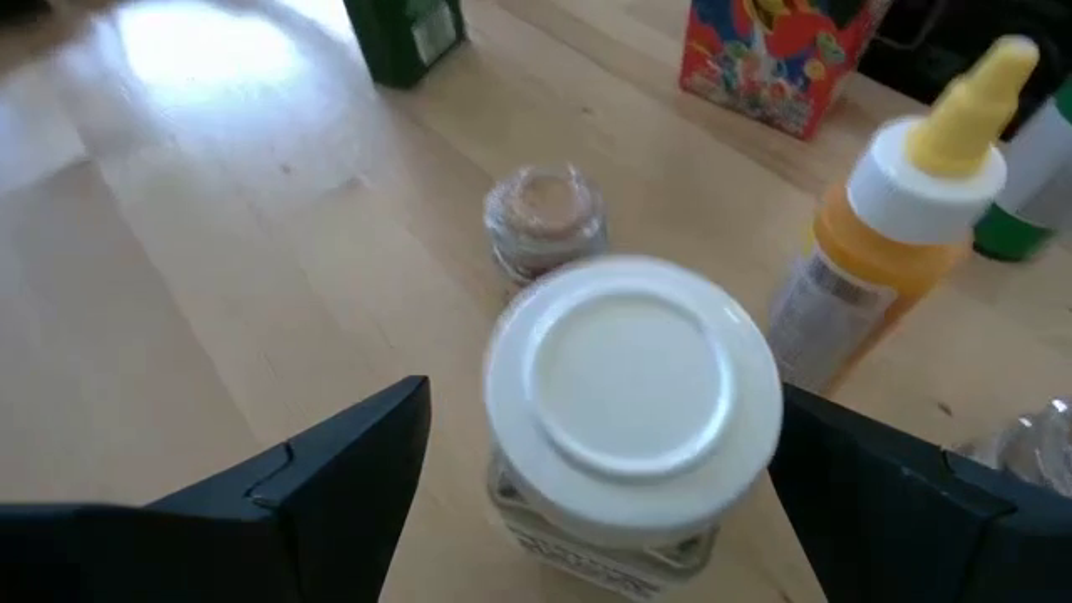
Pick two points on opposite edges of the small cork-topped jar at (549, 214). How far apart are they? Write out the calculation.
Physical size ~ 3.8 cm
Opposite edges: (490, 239), (600, 194)
Size in pixels = sqrt((600 - 490)**2 + (239 - 194)**2) = 119 px
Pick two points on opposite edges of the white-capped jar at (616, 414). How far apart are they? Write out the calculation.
Physical size ~ 4.3 cm
Opposite edges: (492, 337), (743, 493)
Size in pixels = sqrt((743 - 492)**2 + (493 - 337)**2) = 296 px
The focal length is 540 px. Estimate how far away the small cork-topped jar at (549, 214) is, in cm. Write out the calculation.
Distance = focal length * physical size / size in pixels = 540 * 3.8 / 119 = 17.2 cm
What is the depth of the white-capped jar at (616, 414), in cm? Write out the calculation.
Distance = focal length * physical size / size in pixels = 540 * 4.3 / 296 = 7.8 cm
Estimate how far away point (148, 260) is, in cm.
24.1
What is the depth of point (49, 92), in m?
0.31
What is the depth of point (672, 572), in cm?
9.7
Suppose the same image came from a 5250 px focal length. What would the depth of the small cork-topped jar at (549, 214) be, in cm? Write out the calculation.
Distance = focal length * physical size / size in pixels = 5250 * 3.8 / 119 = 167.6 cm
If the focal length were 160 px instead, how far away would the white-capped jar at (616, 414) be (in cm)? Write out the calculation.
Distance = focal length * physical size / size in pixels = 160 * 4.3 / 296 = 2.3 cm
